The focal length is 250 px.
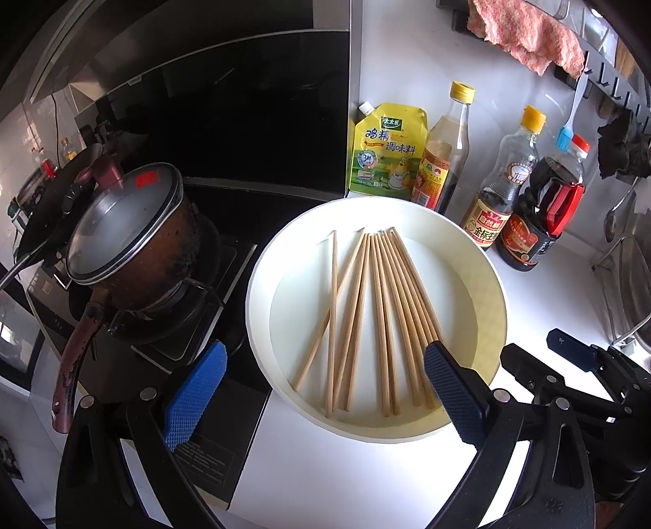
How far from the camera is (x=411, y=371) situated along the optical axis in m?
0.25

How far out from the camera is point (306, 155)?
0.39 m

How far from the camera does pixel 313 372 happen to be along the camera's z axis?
9.98 inches

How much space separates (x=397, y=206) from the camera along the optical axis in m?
0.33

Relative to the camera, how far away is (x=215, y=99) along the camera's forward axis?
319 millimetres

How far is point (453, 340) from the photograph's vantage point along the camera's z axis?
0.27 m

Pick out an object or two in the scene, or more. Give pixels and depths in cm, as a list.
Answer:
- lidded pot [130, 240]: 18.7 cm

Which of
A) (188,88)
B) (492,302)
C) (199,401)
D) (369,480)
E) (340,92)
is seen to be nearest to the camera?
(199,401)

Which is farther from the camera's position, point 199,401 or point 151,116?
point 151,116

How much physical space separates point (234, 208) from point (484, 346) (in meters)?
0.46

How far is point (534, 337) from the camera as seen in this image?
0.934ft

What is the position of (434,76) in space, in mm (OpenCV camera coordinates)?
(172, -310, 276)

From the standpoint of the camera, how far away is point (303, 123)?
336 mm

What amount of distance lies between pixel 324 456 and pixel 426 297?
0.23 metres

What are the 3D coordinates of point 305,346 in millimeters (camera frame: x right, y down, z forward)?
(-23, 83, 271)

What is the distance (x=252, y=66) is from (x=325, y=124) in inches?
5.93

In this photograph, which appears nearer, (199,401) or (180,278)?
(199,401)

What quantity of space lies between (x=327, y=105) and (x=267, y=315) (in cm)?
30.1
